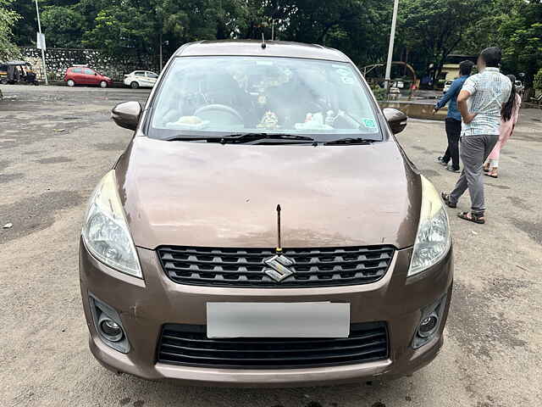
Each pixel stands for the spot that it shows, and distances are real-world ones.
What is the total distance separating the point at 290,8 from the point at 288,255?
1393 inches

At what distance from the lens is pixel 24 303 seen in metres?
2.84

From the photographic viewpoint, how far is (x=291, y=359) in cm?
172

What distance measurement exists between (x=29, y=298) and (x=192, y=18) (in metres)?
27.9

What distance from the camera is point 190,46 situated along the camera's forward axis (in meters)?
3.48

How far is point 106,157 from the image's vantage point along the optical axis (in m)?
7.20

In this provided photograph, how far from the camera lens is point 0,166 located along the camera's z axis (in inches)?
249

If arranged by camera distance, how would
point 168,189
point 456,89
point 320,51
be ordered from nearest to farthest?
point 168,189 → point 320,51 → point 456,89

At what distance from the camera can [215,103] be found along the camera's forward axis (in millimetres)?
2852

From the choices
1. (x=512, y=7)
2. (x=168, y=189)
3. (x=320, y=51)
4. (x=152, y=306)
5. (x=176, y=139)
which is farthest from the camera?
(x=512, y=7)

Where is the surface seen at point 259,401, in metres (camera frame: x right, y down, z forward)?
(-0.06, 0.97, 2.06)

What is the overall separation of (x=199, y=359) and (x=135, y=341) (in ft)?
0.90

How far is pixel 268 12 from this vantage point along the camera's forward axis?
32.7 metres

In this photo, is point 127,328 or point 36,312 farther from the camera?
point 36,312

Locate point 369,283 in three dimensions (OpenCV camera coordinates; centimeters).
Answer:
(40, 33, 172)

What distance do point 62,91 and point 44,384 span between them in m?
23.2

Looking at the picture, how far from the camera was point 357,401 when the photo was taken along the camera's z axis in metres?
2.09

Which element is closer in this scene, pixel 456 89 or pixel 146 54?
pixel 456 89

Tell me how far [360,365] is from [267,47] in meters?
2.60

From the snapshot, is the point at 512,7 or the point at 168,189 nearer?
the point at 168,189

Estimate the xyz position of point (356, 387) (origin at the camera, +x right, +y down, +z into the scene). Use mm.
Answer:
(444, 956, 2199)

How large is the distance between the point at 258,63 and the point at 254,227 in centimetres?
180

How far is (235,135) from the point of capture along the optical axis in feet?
8.41
